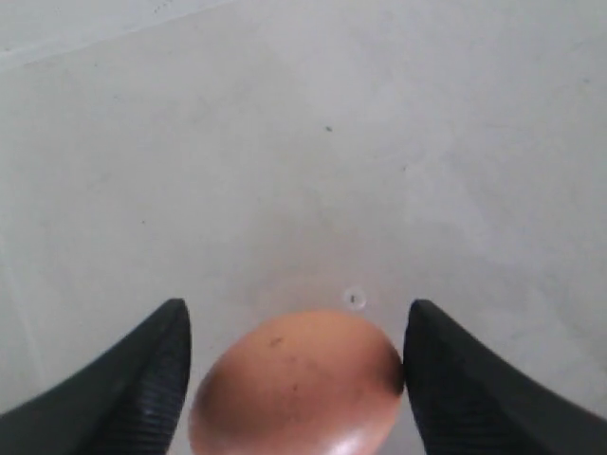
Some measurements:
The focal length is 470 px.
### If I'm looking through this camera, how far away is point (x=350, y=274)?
15.2 cm

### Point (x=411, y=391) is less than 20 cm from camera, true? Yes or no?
yes

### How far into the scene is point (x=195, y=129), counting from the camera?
15.6 cm

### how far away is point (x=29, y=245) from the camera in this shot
16.8 cm

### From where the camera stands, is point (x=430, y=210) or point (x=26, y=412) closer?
point (x=26, y=412)

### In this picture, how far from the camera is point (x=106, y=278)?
16.5 cm

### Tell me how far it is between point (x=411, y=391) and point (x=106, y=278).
10.9 cm

